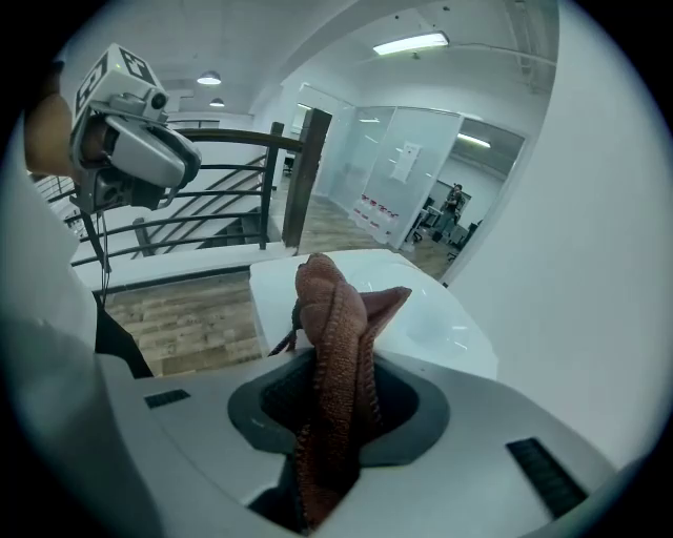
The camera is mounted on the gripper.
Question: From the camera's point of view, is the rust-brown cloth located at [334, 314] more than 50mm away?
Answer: Yes

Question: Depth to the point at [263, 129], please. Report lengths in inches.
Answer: 99.4in

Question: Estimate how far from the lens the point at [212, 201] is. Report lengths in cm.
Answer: 185.2cm

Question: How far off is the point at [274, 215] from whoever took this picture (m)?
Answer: 2.271m

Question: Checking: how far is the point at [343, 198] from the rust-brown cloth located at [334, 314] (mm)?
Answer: 3802mm

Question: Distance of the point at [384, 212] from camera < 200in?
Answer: Yes

